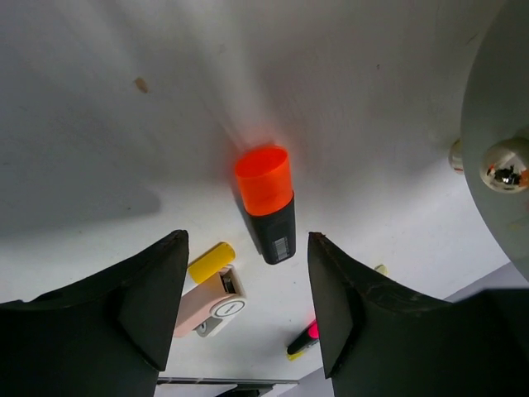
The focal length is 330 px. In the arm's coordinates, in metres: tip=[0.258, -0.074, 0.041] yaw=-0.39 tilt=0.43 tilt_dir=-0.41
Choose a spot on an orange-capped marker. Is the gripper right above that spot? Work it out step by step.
Orange-capped marker: pixel (263, 169)
Spot straight below the gripper: (223, 191)
Offset right in the image ≈ 0.017 m
Offset up in the image ≈ 0.022 m
Image right, in the arm's axes = (cos(yaw), sin(yaw)) = (cos(-0.39), sin(-0.39)) = (0.925, -0.380)
Image up, in the arm's axes = (-sin(yaw), cos(yaw)) = (0.380, 0.925)
Move = offset right × image right + offset up × image up = 0.017 × (0.925, -0.380) + 0.022 × (0.380, 0.925) = (0.024, 0.014) m
New position = tip + move = (0.258, -0.074) + (0.024, 0.014) = (0.282, -0.060) m
Length of the move = √(0.024² + 0.014²) = 0.028 m
Lined up (within 0.02 m)? 0.028 ≥ 0.02, so no
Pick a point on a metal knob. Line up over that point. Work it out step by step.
Metal knob: pixel (504, 171)
Spot straight below the gripper: (223, 191)
Offset right in the image ≈ 0.104 m
Offset up in the image ≈ 0.030 m
Image right, in the arm's axes = (cos(yaw), sin(yaw)) = (cos(-0.39), sin(-0.39)) = (0.925, -0.380)
Image up, in the arm's axes = (-sin(yaw), cos(yaw)) = (0.380, 0.925)
Move = offset right × image right + offset up × image up = 0.104 × (0.925, -0.380) + 0.030 × (0.380, 0.925) = (0.108, -0.012) m
New position = tip + move = (0.258, -0.074) + (0.108, -0.012) = (0.366, -0.086) m
Length of the move = √(0.108² + (-0.012)²) = 0.109 m
Lined up already (within 0.02 m)? 0.109 ≥ 0.02, so no
